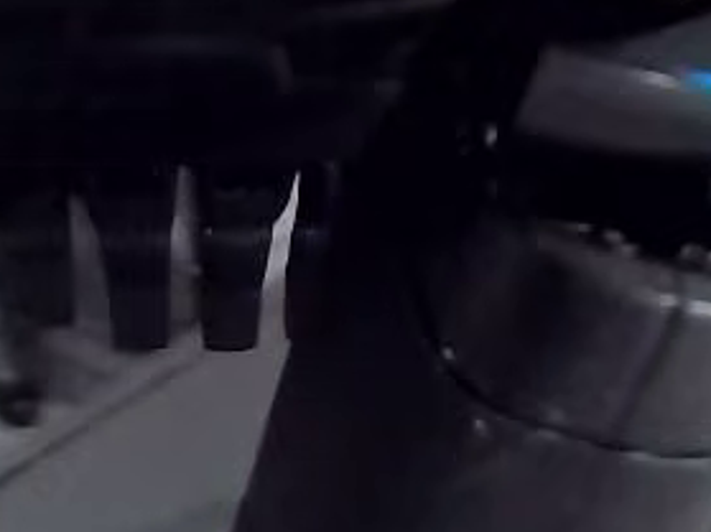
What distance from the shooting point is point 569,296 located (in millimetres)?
59

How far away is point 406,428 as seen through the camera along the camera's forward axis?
66mm

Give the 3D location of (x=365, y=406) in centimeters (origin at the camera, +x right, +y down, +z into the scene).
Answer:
(0.1, 1.2, 6.9)

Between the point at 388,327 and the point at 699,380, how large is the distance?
24 mm

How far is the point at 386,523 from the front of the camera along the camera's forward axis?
0.07 m

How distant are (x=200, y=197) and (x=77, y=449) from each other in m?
0.32

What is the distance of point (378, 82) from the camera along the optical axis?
64 mm

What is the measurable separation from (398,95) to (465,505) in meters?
0.03

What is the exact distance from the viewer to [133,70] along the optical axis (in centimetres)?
6.0

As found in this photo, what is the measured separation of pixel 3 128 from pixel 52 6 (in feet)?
0.05

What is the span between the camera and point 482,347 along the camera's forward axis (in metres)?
0.06

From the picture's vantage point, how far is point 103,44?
5.7 centimetres

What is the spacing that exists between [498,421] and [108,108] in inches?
1.56

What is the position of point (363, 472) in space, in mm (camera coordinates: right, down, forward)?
(1, 19, 69)

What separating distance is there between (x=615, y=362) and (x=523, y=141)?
1.7 centimetres

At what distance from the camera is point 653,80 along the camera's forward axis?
0.192ft

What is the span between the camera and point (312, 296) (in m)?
0.08

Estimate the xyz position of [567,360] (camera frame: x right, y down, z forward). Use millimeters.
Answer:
(16, 7, 60)
